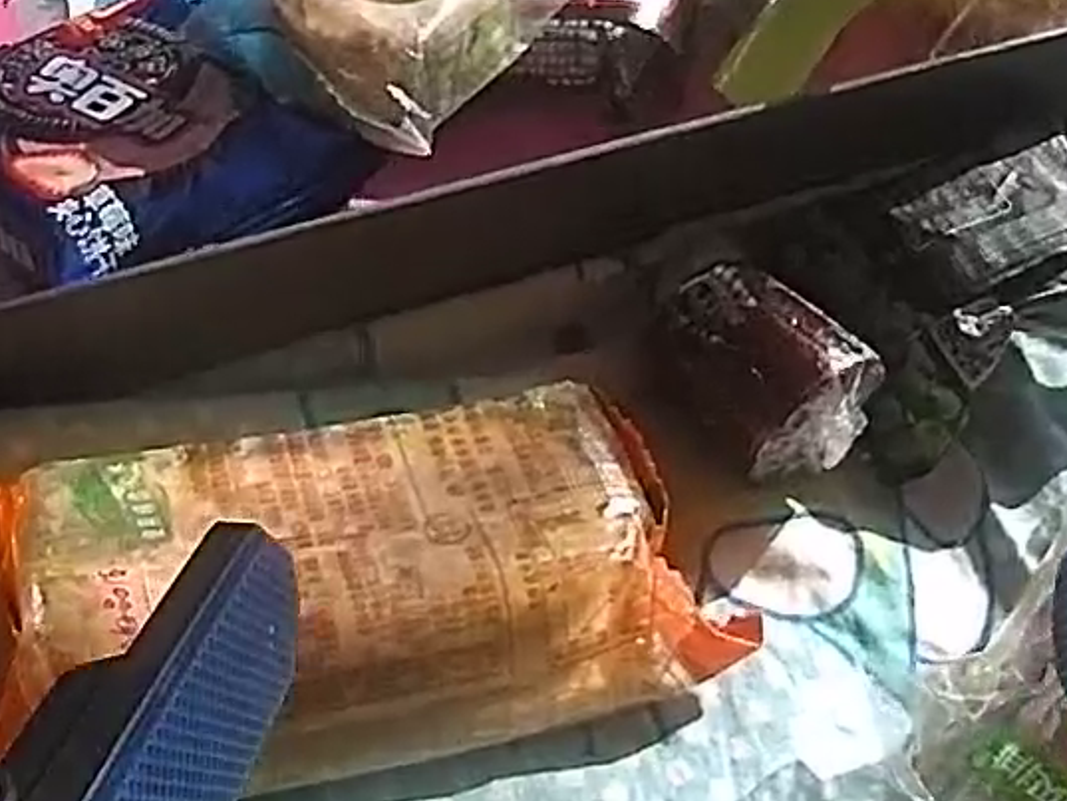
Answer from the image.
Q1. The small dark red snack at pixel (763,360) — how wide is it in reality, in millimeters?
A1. That'd be about 37 millimeters.

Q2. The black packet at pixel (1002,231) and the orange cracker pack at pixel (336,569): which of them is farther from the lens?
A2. The black packet is farther.

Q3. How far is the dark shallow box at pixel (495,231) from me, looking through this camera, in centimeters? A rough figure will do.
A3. About 18 centimeters from the camera.

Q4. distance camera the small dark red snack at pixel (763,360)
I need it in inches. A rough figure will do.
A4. Approximately 7 inches.

